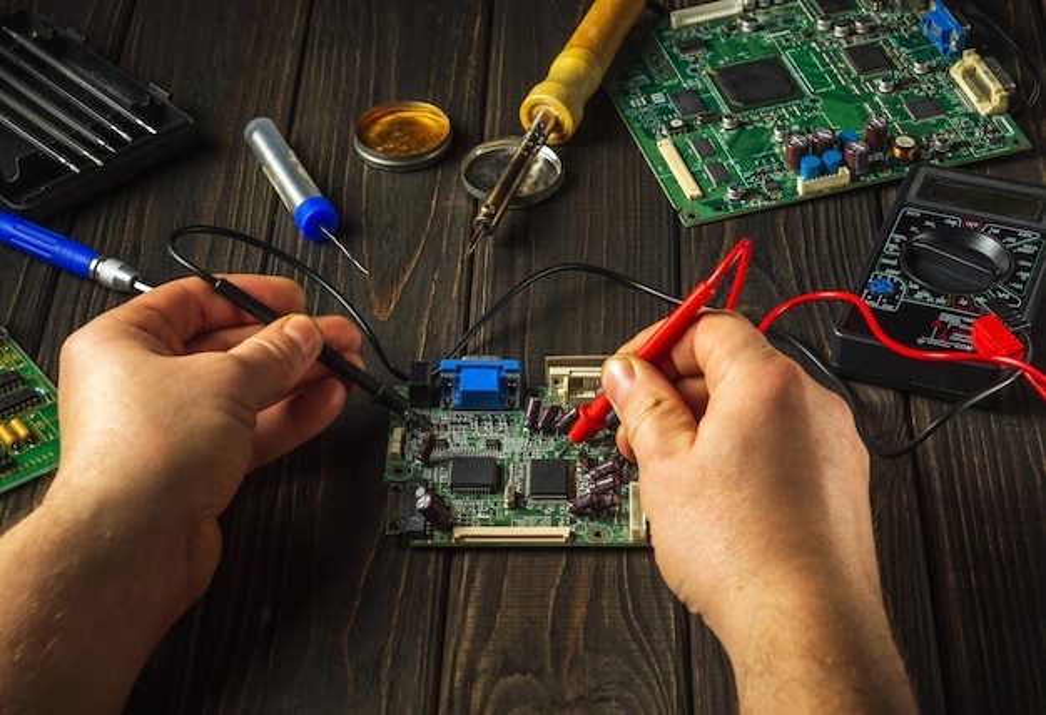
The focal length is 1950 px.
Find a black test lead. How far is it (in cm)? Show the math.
Pixel: (324, 354)
Edges: (198, 271), (431, 426)
Apparent span = sqrt((431 - 198)^2 + (426 - 271)^2) = 280 px
Physical span ≈ 10.9 cm
Distance = focal length * physical span / apparent span = 1950 * 10.9 / 280 = 75.9 cm
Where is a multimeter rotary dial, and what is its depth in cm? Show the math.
Pixel: (956, 259)
Edges: (901, 256), (1011, 264)
Apparent span = sqrt((1011 - 901)^2 + (264 - 256)^2) = 110 px
Physical span ≈ 4.5 cm
Distance = focal length * physical span / apparent span = 1950 * 4.5 / 110 = 79.8 cm
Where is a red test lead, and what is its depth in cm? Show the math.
Pixel: (669, 334)
Edges: (570, 440), (751, 241)
Apparent span = sqrt((751 - 570)^2 + (440 - 241)^2) = 269 px
Physical span ≈ 9.7 cm
Distance = focal length * physical span / apparent span = 1950 * 9.7 / 269 = 70.3 cm
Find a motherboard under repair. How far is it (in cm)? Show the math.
Pixel: (508, 465)
Edges: (388, 445), (635, 485)
Apparent span = sqrt((635 - 388)^2 + (485 - 445)^2) = 250 px
Physical span ≈ 9.6 cm
Distance = focal length * physical span / apparent span = 1950 * 9.6 / 250 = 74.9 cm
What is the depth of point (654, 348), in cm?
70.4
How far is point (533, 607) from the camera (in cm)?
72.0
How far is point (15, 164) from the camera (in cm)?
85.0
